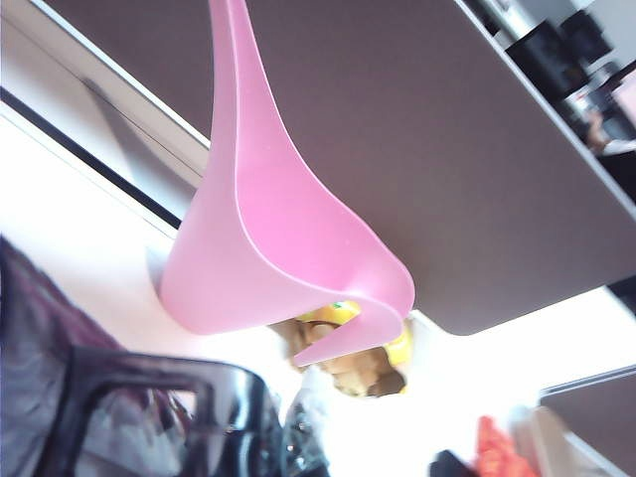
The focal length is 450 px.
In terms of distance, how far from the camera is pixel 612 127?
2.921 m

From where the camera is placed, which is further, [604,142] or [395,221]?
[604,142]

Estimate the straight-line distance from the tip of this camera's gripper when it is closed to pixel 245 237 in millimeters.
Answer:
235

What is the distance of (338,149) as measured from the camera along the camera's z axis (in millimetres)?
538

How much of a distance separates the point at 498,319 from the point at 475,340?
0.168m

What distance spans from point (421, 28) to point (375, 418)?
1.480 feet

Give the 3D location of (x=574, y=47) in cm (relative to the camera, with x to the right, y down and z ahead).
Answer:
(145.7, -110.1, 263.1)

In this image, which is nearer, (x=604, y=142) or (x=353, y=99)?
(x=353, y=99)

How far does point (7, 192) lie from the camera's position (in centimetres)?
41.2

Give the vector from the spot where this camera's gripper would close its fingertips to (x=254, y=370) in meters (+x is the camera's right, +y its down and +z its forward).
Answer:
(-0.066, 0.108, 0.398)

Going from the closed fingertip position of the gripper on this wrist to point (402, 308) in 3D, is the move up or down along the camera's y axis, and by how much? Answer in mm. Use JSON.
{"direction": "down", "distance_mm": 25}

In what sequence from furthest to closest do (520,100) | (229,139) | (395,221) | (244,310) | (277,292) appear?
(395,221)
(520,100)
(244,310)
(277,292)
(229,139)

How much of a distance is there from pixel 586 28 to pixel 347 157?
2.708 m

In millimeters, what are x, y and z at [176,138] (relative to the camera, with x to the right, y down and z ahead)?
(-187, -125, 576)

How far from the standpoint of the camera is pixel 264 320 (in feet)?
1.348

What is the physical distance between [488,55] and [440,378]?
0.477m

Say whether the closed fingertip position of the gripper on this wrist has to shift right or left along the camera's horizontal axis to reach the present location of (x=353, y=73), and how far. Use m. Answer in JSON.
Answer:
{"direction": "right", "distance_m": 0.040}

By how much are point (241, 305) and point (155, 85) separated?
12.77 inches

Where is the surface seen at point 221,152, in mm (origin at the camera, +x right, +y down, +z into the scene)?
(-76, -62, 334)

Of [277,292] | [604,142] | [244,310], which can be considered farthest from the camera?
[604,142]

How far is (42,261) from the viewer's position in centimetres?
40.4

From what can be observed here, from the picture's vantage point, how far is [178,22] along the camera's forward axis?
0.488 m

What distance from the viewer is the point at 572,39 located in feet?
8.548

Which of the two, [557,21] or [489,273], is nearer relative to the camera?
[489,273]

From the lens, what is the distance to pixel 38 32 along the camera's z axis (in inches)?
20.13

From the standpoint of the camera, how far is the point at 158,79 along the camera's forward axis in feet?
1.789

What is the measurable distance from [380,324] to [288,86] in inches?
11.15
